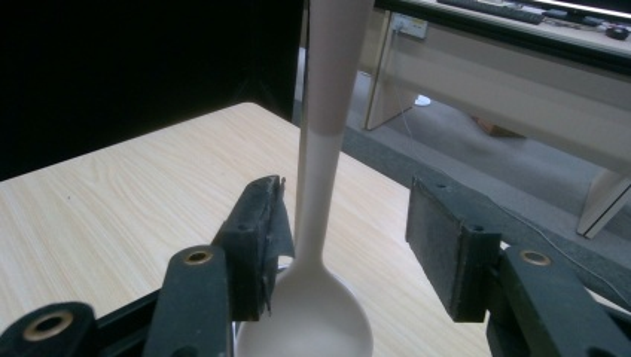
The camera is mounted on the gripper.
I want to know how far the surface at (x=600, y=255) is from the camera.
About 1.459m.
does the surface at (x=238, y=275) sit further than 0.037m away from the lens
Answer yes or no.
yes
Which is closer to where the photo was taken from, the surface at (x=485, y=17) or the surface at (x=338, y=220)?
Closer: the surface at (x=338, y=220)
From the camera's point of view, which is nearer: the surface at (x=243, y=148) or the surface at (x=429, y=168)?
the surface at (x=243, y=148)
